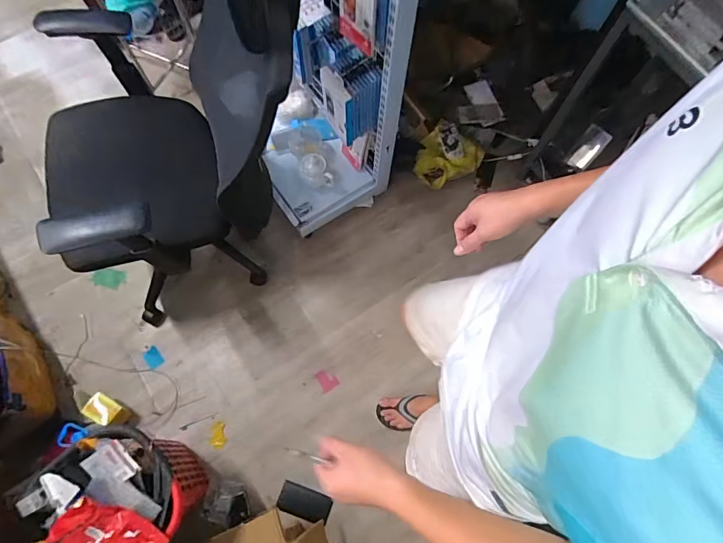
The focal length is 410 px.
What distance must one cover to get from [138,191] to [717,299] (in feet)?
4.774

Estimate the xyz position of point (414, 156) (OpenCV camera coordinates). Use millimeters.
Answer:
(200, -429, 1599)

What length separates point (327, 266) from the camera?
157.2 cm

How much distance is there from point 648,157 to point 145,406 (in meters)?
1.520

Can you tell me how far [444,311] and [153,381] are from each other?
1127mm

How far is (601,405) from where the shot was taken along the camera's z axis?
236mm

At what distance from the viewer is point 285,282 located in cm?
154.4

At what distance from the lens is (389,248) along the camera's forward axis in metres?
1.588

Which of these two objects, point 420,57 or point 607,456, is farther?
point 420,57

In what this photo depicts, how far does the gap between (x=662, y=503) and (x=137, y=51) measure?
7.383 feet

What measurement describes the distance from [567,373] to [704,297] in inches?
4.50

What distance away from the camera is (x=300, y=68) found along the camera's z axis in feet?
4.598

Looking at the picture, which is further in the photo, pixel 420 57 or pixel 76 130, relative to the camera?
pixel 420 57

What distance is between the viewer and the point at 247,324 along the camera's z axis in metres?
1.474

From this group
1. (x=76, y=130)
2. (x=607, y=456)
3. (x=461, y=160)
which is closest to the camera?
(x=607, y=456)

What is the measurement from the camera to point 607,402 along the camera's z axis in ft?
0.762

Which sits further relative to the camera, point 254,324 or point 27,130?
point 27,130

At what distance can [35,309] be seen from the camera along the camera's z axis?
147.8 centimetres

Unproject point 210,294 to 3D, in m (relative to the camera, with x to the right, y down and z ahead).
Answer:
(-0.549, 0.088, 1.511)

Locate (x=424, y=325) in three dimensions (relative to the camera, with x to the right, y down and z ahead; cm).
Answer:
(12.5, 11.0, 81.9)

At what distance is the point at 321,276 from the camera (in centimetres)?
155.9

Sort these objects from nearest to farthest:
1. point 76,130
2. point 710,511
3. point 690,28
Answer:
point 710,511, point 690,28, point 76,130

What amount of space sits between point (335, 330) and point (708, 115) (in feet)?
4.271
